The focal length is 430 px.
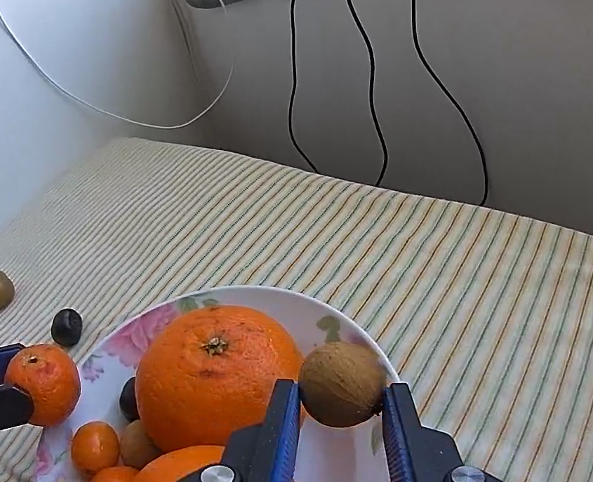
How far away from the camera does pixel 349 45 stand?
0.41m

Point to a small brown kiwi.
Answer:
(342,384)

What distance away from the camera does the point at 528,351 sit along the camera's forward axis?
0.19 metres

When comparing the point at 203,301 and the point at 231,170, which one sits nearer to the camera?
the point at 203,301

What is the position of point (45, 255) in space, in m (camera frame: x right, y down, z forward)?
(-0.241, 0.008, 0.364)

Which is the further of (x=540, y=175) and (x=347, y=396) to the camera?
(x=540, y=175)

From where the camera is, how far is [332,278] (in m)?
0.26

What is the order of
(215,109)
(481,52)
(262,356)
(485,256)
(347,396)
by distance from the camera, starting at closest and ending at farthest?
(347,396)
(262,356)
(485,256)
(481,52)
(215,109)

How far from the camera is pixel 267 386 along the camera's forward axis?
152mm

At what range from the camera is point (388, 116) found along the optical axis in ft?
1.43

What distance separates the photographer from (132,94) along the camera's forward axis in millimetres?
541

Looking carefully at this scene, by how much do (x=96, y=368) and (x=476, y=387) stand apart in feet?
0.64

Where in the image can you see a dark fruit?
(128,397)

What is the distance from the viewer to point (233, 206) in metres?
0.33

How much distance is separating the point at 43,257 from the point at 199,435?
309mm

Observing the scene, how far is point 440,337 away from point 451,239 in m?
0.07

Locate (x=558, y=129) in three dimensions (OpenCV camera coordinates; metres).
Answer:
(0.235, -0.109, 0.332)

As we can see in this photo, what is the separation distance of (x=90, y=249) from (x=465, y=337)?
30.7 cm

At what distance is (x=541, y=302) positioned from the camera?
0.20 m
